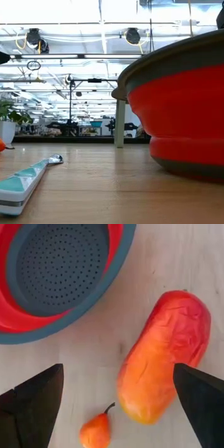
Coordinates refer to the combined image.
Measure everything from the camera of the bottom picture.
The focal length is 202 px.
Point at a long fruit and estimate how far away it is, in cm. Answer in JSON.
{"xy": [165, 358], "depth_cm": 15.6}
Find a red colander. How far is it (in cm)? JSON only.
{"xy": [23, 274], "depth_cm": 24.7}
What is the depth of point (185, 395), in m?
0.094
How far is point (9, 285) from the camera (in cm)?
24.2
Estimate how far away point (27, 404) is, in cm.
6.5
